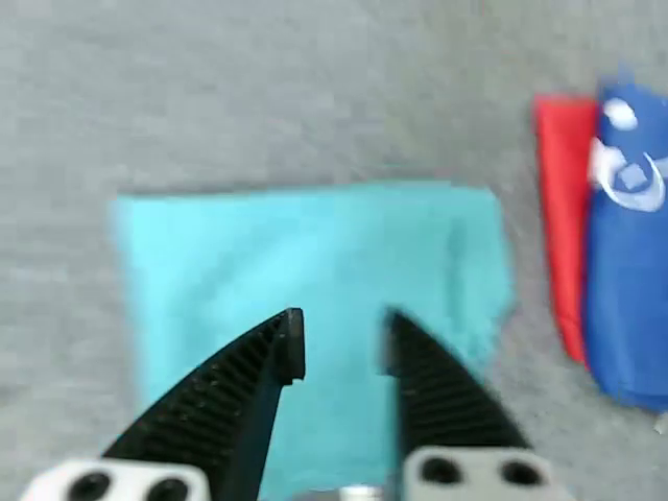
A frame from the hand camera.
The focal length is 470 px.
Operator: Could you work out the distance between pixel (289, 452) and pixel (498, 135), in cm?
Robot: 20.4
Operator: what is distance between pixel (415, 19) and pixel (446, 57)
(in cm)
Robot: 2.6
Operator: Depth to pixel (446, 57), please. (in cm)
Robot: 26.1
